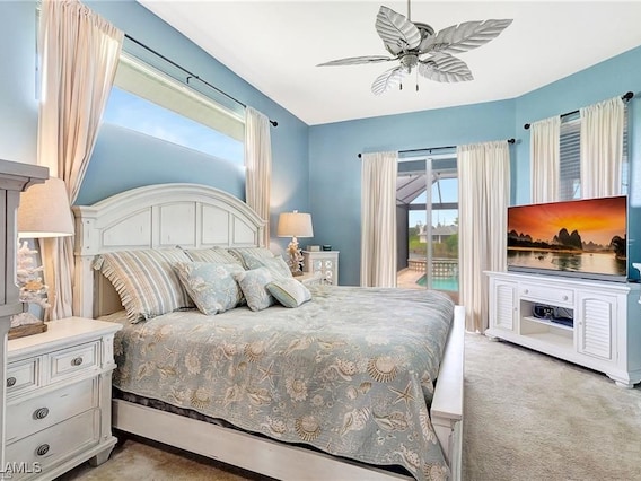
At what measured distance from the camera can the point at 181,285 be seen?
2216 mm

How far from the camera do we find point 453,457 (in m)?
1.26

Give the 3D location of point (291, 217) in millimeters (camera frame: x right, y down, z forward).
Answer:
(-338, -272, 4015)

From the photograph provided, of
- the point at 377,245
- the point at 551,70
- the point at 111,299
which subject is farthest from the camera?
the point at 377,245

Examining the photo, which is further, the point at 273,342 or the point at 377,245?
the point at 377,245

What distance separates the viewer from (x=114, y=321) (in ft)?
6.60

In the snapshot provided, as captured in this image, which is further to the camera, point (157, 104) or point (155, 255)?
point (157, 104)

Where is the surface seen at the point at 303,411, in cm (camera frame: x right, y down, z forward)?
(-7, 72, 145)

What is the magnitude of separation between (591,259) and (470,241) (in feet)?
4.33

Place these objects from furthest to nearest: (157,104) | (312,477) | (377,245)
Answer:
(377,245) > (157,104) > (312,477)

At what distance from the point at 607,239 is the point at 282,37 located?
3.38m

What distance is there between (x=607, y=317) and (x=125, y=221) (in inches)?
154

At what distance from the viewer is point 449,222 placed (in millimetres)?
4604

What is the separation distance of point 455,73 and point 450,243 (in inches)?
109

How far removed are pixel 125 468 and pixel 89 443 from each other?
0.72 feet

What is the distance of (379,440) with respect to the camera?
1305mm

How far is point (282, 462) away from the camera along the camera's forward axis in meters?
1.51

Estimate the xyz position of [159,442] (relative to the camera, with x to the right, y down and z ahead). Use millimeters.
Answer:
(-885, 1109, 1887)

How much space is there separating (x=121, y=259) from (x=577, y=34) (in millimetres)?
3946

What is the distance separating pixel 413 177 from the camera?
487 centimetres

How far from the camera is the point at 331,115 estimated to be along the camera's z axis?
15.8 feet

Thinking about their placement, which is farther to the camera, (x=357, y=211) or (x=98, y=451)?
(x=357, y=211)

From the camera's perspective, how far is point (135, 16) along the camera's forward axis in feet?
8.20
